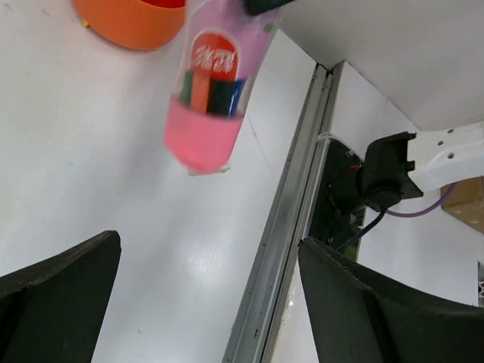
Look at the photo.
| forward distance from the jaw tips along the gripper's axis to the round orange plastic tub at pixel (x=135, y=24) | 11.6 inches |
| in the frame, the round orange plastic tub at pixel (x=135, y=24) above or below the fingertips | above |
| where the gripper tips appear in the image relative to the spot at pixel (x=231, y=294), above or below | above |
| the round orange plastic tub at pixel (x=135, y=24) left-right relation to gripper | left |
